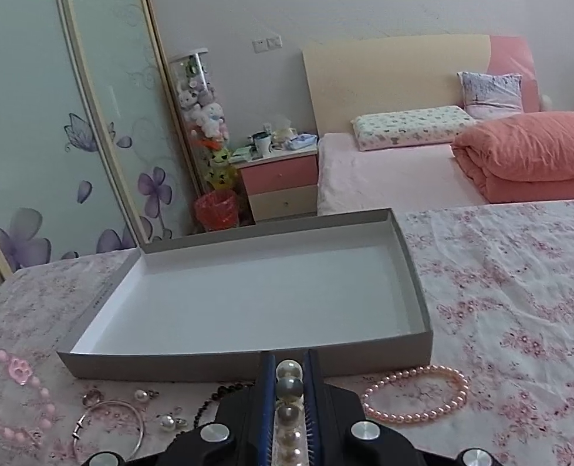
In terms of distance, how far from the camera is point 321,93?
207.5 cm

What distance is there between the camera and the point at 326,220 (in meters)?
0.417

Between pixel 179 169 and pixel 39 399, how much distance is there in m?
2.121

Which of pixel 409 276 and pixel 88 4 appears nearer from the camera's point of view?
pixel 409 276

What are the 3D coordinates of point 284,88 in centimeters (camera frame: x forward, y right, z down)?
(216.1, -1.7, -91.5)

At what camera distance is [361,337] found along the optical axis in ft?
0.902

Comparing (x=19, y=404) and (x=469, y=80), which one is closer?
(x=19, y=404)

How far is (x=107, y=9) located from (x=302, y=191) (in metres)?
1.556

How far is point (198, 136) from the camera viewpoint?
214.3 cm

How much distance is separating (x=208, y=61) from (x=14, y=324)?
81.14 inches

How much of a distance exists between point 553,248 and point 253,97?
2143mm

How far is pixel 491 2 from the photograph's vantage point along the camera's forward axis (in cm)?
170.0

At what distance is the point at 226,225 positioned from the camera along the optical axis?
209.5 centimetres

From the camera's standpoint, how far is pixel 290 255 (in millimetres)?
411

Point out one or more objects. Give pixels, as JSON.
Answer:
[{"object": "pearl necklace", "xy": [290, 436]}]

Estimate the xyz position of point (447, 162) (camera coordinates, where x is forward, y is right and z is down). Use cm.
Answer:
(144.1, 68.8, -31.8)

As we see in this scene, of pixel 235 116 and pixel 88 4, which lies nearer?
pixel 88 4

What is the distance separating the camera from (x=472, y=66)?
185.5 centimetres
